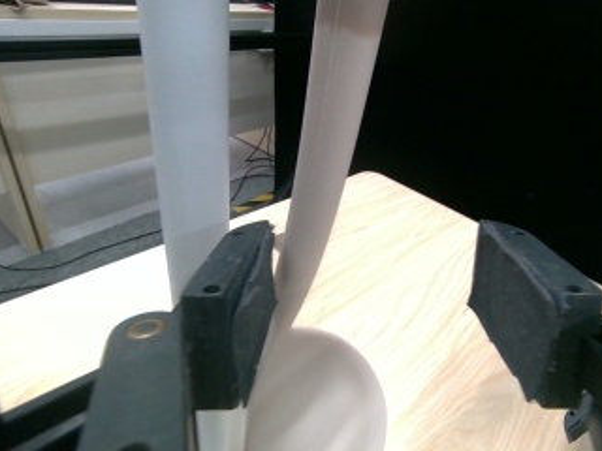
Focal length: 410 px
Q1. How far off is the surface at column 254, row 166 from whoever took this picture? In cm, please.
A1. Approximately 201.7 centimetres.

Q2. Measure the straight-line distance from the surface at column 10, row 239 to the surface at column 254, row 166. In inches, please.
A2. The distance is about 40.5 inches.

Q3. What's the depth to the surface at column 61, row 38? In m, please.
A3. I'd estimate 0.834 metres.

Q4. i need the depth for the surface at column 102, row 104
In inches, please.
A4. Around 52.3 inches.

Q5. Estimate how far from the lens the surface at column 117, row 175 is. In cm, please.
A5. Approximately 157.7 centimetres.

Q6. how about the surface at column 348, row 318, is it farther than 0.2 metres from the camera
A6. yes

